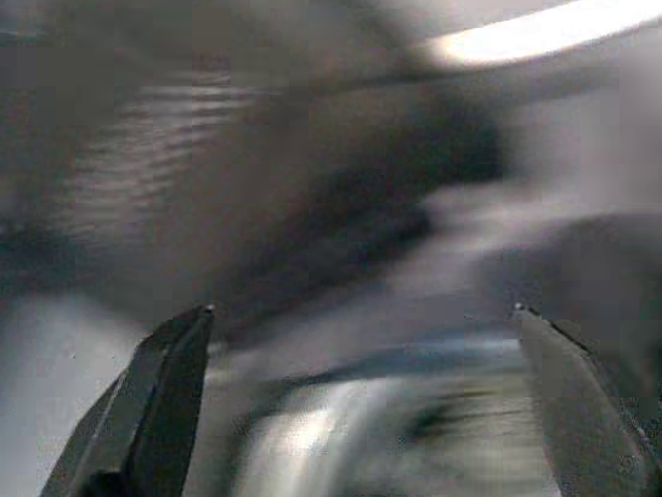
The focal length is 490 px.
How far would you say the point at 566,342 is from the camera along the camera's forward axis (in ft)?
0.302

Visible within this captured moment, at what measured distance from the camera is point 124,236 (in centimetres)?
36.0

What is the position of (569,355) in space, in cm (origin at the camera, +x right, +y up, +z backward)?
(4.3, -1.9, -9.0)

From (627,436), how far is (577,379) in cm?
1.5

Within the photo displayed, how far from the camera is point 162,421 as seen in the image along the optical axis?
0.253ft

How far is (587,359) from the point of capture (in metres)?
0.086

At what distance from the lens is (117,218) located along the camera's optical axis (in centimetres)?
34.5

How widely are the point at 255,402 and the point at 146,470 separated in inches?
15.96

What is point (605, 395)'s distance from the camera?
79 millimetres

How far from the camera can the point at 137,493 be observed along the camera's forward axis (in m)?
0.068

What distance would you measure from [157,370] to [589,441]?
0.237 ft

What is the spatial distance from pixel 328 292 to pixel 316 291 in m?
0.010

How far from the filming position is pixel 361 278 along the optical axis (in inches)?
12.28

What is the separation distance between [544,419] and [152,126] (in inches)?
9.84

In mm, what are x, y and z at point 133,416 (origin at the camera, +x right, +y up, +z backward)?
(-30, -25, -72)

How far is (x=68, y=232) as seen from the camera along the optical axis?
14.53 inches

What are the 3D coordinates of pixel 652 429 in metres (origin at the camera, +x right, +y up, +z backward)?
(0.046, -0.026, -0.072)

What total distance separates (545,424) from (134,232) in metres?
0.322
